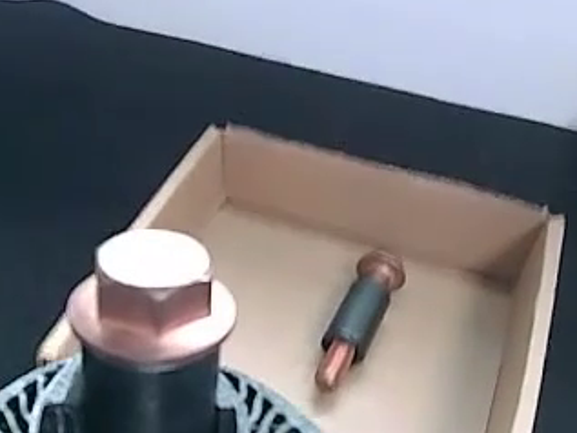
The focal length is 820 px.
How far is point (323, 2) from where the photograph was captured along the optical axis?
470 millimetres

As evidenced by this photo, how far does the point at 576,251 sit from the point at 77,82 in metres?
0.27

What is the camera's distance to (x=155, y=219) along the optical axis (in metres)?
0.33

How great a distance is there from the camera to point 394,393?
0.32 meters

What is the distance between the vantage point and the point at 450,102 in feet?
1.58

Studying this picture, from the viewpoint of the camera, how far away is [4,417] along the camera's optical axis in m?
0.11

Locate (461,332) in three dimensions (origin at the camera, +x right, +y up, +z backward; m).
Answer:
(0.069, -0.047, -0.345)

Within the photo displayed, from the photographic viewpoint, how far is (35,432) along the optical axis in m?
0.10

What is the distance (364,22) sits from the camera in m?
0.47

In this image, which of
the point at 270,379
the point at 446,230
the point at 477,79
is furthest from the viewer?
the point at 477,79

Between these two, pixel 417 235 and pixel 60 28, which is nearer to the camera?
pixel 417 235

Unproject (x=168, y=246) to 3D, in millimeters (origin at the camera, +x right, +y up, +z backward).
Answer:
(-16, -4, -112)

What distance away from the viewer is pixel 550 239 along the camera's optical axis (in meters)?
0.34

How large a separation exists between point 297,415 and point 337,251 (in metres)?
0.26

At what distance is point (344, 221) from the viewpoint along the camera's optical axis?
37.9cm

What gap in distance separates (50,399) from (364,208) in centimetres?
27.2

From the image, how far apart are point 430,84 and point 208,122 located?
0.421 feet

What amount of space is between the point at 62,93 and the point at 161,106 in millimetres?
56

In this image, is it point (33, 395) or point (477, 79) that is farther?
point (477, 79)

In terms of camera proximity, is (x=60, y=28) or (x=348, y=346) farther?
(x=60, y=28)

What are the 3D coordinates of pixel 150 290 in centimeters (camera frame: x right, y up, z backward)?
(-1.7, -0.9, -10.3)

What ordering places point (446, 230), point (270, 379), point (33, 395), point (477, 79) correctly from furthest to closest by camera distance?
point (477, 79), point (446, 230), point (270, 379), point (33, 395)

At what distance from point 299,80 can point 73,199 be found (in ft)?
0.54
